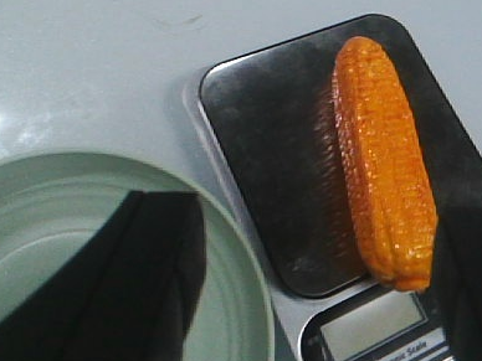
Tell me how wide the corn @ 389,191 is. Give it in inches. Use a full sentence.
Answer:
The real width of the corn @ 389,191 is roughly 1.6 inches.
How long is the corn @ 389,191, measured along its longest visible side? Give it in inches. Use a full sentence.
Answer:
Physically, the corn @ 389,191 is about 5.3 inches in length.
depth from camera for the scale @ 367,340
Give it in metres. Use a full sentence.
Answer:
The range from the camera to the scale @ 367,340 is 0.312 metres.
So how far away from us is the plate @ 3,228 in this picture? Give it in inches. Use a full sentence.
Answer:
In camera coordinates, the plate @ 3,228 has a depth of 12.4 inches.
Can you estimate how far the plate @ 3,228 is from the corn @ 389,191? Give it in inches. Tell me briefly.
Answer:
Straight-line distance, the corn @ 389,191 to the plate @ 3,228: 7.8 inches.
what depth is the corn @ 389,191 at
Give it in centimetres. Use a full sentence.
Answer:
The corn @ 389,191 sits 29.1 centimetres from the camera.
